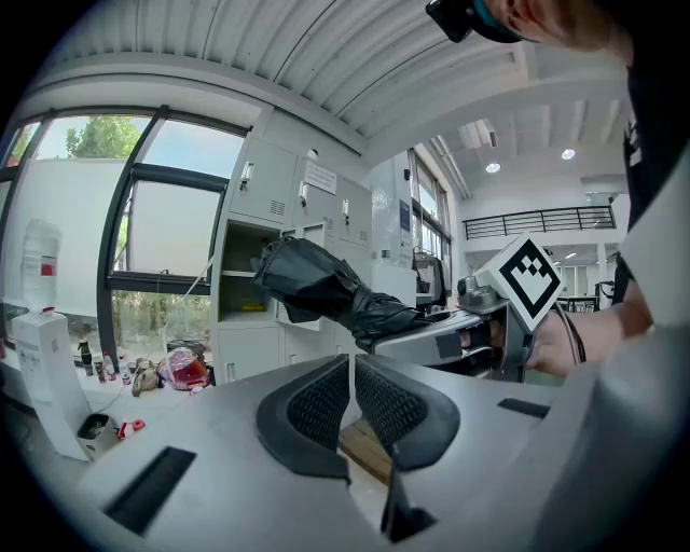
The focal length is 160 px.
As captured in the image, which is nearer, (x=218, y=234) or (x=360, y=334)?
(x=360, y=334)

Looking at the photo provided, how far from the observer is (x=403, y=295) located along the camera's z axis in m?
1.263

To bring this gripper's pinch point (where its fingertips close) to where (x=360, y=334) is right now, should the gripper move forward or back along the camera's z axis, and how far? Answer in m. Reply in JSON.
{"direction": "forward", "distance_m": 0.043}

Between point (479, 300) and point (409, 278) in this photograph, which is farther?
point (409, 278)

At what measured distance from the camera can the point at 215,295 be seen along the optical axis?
1.729 ft

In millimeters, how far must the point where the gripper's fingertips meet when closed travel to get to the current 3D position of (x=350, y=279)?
77

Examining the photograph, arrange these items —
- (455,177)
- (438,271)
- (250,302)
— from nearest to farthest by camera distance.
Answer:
1. (250,302)
2. (438,271)
3. (455,177)

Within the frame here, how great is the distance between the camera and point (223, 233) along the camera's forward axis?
1.805ft

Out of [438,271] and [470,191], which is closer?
[438,271]

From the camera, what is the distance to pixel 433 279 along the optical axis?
244.6cm

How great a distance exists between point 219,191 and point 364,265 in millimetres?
1341

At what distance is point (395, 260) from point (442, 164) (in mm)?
5053

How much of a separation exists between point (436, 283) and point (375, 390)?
2746 mm

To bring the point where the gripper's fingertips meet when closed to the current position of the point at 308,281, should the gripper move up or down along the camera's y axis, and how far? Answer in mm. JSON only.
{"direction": "up", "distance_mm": 48}

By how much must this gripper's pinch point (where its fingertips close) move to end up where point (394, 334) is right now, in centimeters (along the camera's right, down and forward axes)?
(3.6, 0.3, 3.5)

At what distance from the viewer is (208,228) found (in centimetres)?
103.6

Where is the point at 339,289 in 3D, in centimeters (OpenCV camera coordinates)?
(-0.7, 1.3, 14.6)

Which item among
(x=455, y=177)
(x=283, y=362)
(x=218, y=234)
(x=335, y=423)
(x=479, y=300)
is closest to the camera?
(x=335, y=423)

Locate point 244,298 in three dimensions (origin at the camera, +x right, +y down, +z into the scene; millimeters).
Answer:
(-657, 145, 931)

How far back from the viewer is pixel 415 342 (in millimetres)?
127

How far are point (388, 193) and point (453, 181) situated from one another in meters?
4.651

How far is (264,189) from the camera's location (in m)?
0.655

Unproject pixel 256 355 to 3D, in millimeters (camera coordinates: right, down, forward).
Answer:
(-399, 350, 616)

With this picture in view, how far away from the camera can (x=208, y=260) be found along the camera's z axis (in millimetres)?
1024

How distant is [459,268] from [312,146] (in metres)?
5.458

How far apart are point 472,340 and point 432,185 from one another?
19.165ft

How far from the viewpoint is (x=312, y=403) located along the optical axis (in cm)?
6.4
